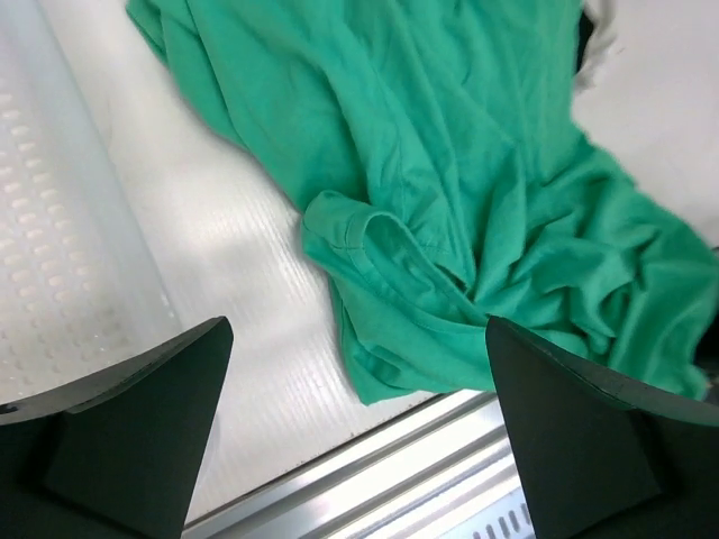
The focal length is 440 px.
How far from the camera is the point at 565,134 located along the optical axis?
12.68 inches

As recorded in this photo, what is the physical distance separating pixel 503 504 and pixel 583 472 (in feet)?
0.907

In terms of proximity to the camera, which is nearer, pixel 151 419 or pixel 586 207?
pixel 151 419

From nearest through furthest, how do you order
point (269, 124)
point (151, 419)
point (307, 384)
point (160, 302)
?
point (151, 419) → point (269, 124) → point (160, 302) → point (307, 384)

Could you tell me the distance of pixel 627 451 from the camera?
2.83 inches

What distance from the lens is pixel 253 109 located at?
244 millimetres

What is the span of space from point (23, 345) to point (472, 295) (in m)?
0.269

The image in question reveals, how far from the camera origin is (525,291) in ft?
0.978

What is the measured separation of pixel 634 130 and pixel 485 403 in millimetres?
250

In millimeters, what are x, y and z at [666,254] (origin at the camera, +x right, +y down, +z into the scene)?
(210, -15, 301)

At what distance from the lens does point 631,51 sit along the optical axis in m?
0.352

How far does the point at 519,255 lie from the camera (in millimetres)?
289

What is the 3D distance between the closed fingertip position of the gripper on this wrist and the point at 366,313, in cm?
11.2

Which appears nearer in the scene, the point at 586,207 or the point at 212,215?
the point at 212,215

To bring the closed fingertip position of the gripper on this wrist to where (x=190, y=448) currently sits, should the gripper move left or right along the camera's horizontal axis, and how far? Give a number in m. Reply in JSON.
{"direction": "left", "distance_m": 0.044}

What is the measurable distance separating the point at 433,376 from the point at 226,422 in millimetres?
134

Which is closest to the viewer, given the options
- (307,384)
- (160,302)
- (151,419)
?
(151,419)

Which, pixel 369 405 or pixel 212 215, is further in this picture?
pixel 369 405

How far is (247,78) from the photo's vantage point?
0.239 metres

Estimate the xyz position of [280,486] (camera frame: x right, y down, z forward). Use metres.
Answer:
(-0.053, 0.136, 0.284)

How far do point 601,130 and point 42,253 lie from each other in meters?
0.399

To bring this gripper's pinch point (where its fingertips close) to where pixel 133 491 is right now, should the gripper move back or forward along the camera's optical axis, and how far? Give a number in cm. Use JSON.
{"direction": "back", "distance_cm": 6.1}

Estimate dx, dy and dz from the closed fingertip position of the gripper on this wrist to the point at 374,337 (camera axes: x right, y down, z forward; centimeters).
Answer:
(0.9, 1.9, 11.4)

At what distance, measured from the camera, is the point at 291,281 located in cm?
28.8

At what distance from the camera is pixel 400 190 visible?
0.251m

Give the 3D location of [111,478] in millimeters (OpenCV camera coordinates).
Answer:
(-47, 38, 81)

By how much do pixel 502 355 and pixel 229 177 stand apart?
209 mm
